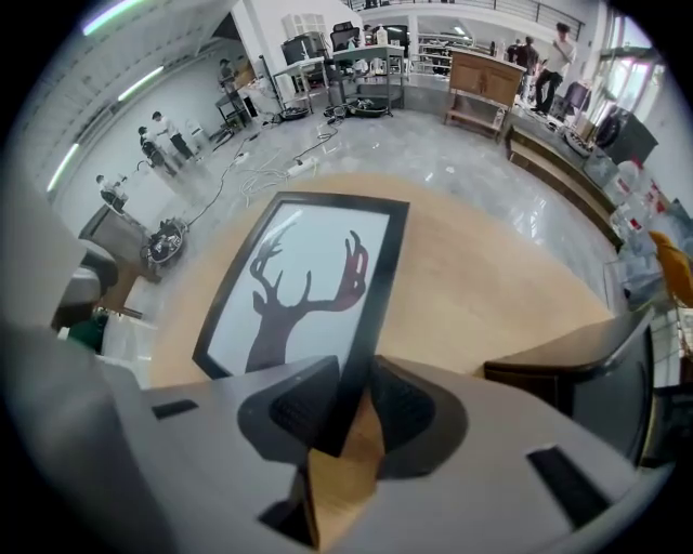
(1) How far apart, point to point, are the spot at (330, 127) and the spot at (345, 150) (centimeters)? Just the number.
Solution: 67.6
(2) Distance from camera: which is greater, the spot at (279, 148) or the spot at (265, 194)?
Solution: spot at (279, 148)
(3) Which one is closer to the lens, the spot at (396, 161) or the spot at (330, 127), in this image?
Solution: spot at (396, 161)
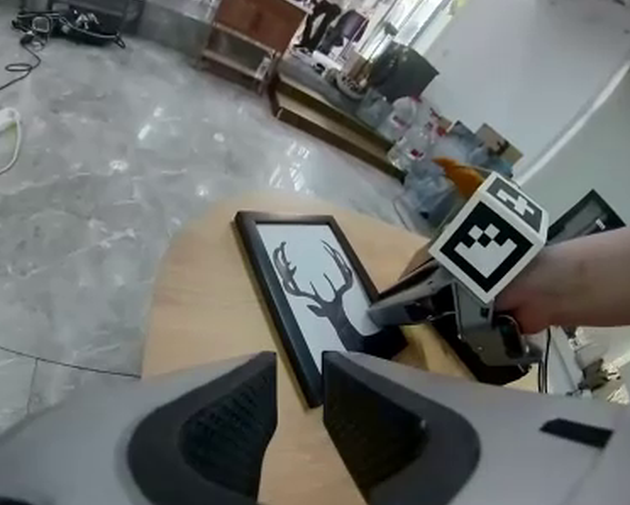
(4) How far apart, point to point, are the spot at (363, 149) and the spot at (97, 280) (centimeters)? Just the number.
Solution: 209.1
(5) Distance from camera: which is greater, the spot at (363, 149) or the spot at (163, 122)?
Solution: spot at (363, 149)
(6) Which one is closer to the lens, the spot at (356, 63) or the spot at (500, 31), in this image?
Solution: spot at (500, 31)
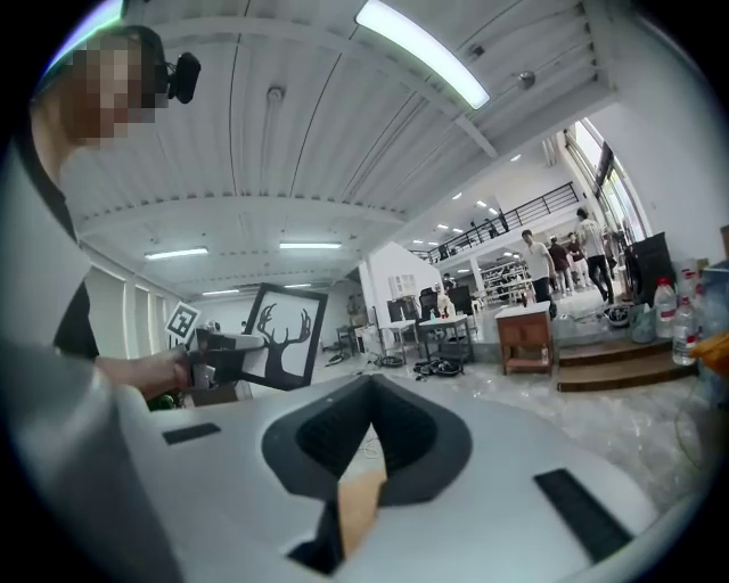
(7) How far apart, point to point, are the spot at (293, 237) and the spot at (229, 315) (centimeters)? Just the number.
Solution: 348.0
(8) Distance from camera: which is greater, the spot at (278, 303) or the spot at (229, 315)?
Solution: spot at (229, 315)
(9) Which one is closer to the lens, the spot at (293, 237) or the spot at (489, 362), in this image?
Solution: spot at (489, 362)
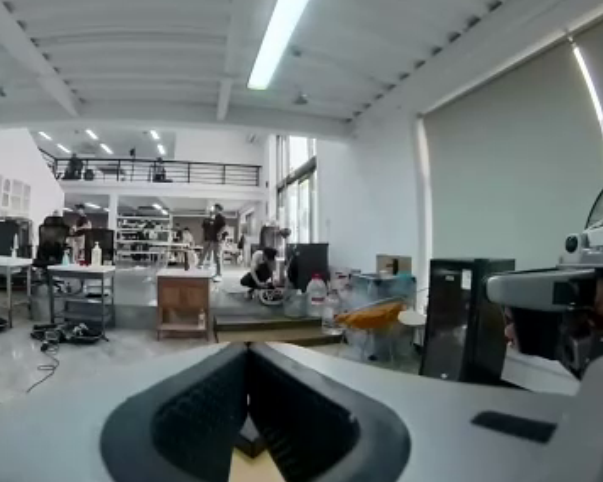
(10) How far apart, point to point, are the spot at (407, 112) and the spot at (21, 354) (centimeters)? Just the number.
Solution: 462.1
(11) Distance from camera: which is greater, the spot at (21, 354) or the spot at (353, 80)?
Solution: spot at (353, 80)
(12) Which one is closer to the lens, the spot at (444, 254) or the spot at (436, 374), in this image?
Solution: spot at (436, 374)
